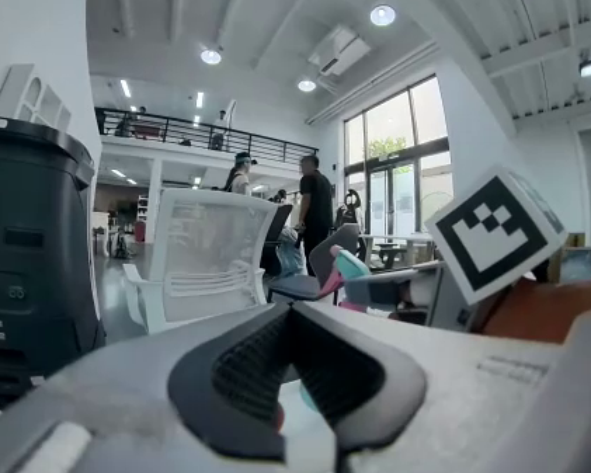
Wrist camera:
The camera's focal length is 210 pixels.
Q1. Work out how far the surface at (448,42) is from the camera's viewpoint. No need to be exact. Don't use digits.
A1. three feet

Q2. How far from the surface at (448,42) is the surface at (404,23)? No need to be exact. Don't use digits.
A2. eleven feet

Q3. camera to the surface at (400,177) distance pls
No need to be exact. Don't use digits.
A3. fifteen feet

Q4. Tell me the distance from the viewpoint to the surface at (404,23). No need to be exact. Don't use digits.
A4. nine feet

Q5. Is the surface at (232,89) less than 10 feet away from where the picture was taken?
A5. no

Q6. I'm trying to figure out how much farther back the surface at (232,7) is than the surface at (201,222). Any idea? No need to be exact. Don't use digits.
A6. seven feet

